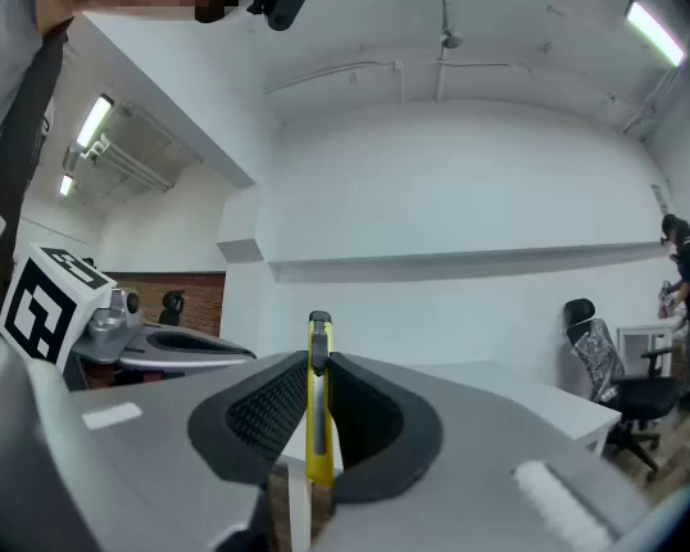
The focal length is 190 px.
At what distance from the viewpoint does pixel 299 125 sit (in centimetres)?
181.6

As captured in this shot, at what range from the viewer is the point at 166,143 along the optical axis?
174.5 cm

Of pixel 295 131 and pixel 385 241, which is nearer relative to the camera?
pixel 385 241

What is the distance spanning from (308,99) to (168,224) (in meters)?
2.511

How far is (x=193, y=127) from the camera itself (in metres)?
0.858

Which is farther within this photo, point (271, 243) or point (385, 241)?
point (271, 243)

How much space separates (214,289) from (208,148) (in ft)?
4.660

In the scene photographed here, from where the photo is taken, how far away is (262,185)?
1517mm

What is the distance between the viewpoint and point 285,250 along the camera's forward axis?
5.062 feet

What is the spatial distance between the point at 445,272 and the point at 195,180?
326.4 centimetres

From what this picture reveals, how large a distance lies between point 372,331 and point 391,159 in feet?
4.693

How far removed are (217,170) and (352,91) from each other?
1578 mm

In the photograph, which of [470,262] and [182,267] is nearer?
[470,262]

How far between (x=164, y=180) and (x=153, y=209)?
560mm

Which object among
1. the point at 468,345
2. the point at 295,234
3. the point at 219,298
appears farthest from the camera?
the point at 219,298

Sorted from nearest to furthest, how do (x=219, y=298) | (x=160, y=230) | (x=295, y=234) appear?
(x=295, y=234)
(x=219, y=298)
(x=160, y=230)

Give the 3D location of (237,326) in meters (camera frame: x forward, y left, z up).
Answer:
(1.477, 0.892, -0.446)

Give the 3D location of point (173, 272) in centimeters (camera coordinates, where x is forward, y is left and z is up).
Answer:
(191.0, 214.3, -1.2)

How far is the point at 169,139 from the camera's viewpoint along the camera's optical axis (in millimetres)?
1690

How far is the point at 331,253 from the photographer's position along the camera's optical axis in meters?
1.454

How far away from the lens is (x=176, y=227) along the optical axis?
6.526ft

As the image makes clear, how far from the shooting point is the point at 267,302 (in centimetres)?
155.5

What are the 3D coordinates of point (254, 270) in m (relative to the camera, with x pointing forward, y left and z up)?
(1.541, 0.769, 0.039)
